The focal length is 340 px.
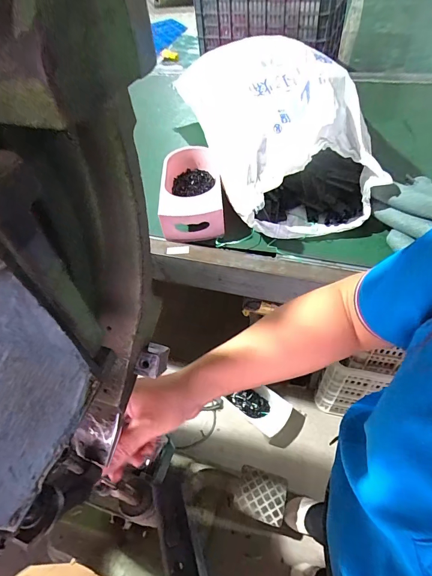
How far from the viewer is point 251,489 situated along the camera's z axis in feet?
3.539

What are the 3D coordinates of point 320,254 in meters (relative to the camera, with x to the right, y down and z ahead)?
(0.234, -0.075, 0.760)

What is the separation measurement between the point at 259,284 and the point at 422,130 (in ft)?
3.199

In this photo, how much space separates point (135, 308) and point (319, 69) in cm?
76.3

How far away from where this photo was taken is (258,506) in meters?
1.056

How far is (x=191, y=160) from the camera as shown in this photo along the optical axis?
0.994m

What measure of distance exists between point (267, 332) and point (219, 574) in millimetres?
1064

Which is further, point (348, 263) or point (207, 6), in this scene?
point (207, 6)

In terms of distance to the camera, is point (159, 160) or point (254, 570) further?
point (159, 160)

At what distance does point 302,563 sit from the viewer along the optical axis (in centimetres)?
104.5

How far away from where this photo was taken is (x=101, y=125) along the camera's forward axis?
17.4 cm

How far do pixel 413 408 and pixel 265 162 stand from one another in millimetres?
668

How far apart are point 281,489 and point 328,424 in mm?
349

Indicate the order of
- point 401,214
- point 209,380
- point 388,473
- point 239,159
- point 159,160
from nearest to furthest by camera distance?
point 388,473
point 209,380
point 401,214
point 239,159
point 159,160

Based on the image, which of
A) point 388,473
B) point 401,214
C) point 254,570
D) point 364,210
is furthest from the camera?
point 254,570

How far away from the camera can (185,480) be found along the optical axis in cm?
106.1

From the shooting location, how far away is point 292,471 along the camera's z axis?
122.7cm

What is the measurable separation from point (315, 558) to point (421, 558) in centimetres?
111.4

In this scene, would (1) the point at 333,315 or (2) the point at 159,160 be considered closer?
(1) the point at 333,315

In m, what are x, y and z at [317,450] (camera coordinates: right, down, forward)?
(0.379, 0.608, 1.268)

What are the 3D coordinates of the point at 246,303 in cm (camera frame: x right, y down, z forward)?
(9.3, 4.8, 101.4)

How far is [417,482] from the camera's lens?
20.6 cm

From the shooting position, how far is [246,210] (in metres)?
0.819
